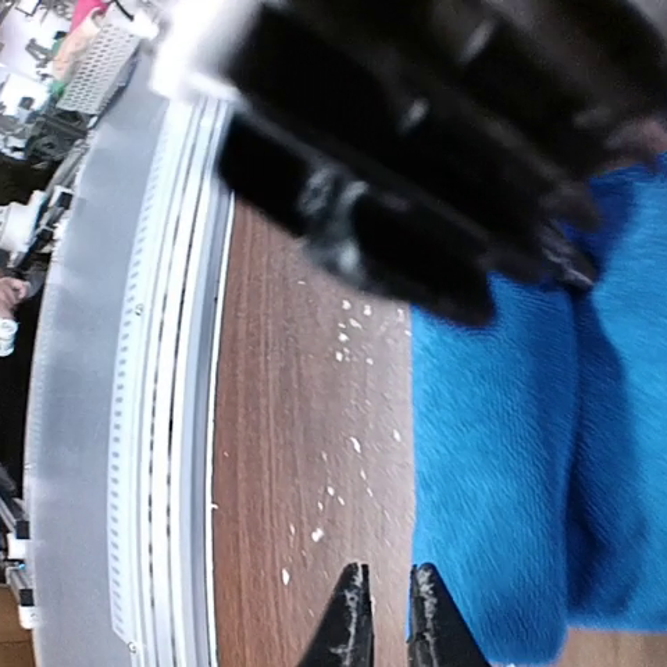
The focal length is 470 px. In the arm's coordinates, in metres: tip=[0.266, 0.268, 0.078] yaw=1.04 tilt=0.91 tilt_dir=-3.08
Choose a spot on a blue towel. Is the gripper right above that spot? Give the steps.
Blue towel: pixel (617, 441)
Where the gripper would land: (499, 543)
Gap right in the image: about 0.041 m
Gap up in the image: about 0.030 m
Image right, in the arm's axes = (cos(yaw), sin(yaw)) = (cos(1.04), sin(1.04)) = (0.506, 0.862)
Image up, in the arm's axes = (-sin(yaw), cos(yaw)) = (-0.862, 0.506)
Move = gap right * image right + gap up * image up = 0.041 * (0.506, 0.862) + 0.030 * (-0.862, 0.506) = (-0.005, 0.051) m
Target = tip + move = (0.266, 0.268) + (-0.005, 0.051) = (0.261, 0.319) m
Distance to move = sqrt((-0.005)^2 + 0.051^2) = 0.051 m
Lined up (within 0.02 m)? 0.051 >= 0.02, so no
